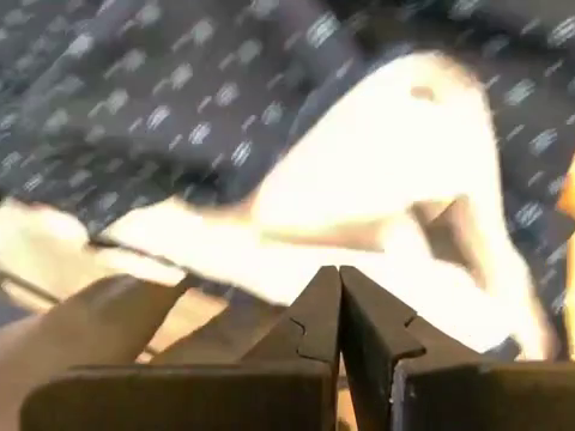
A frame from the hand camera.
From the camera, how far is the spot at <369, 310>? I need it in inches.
3.0 in.
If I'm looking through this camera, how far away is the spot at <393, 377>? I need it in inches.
2.3 in.
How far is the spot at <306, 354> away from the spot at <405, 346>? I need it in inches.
0.6 in.
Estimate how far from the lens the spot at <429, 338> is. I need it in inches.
2.5 in.
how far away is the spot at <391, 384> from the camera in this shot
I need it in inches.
2.4 in.
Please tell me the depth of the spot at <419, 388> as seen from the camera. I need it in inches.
2.0 in.
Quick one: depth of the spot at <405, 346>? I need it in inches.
2.4 in.
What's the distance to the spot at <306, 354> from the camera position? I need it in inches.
2.4 in.
